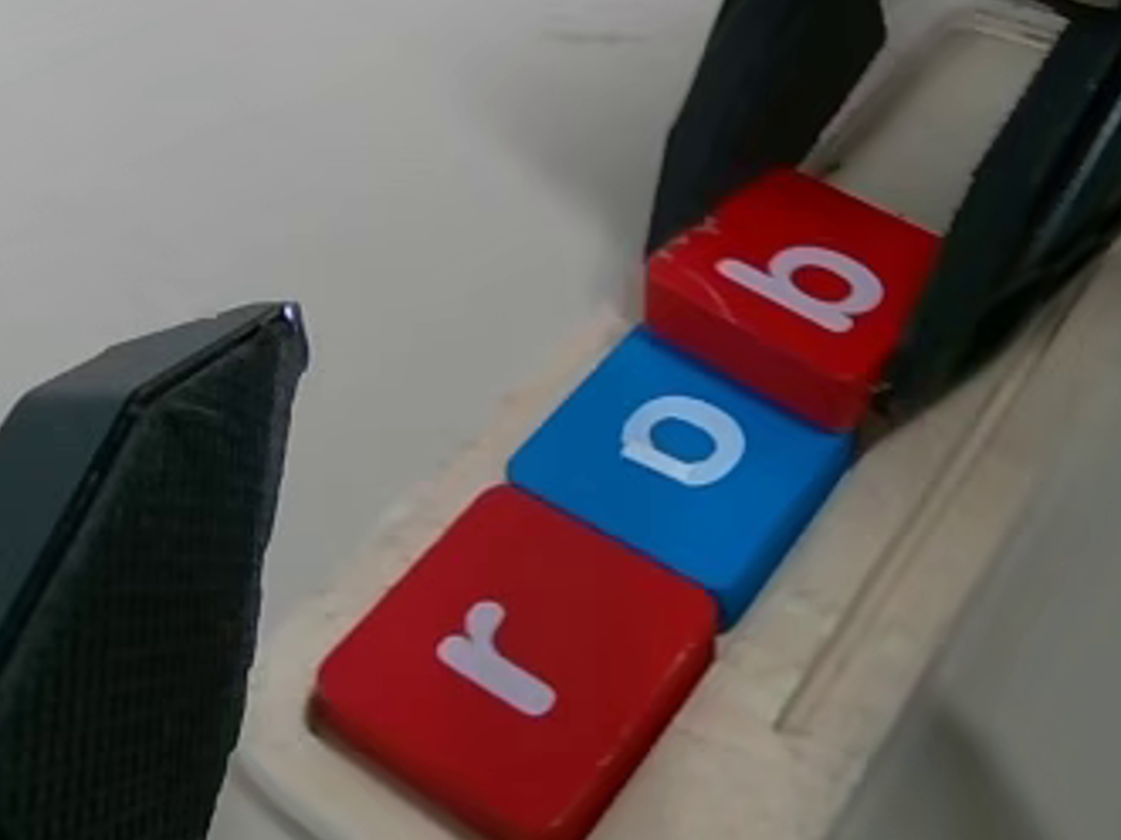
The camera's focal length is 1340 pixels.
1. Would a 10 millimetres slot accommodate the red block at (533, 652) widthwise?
no
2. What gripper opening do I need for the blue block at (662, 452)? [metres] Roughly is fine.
The blue block at (662, 452): about 0.03 metres.
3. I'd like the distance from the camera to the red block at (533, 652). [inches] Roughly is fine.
About 5 inches from the camera.
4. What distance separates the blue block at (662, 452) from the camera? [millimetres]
About 153 millimetres from the camera.
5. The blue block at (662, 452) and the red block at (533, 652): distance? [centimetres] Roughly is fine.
Approximately 3 centimetres.
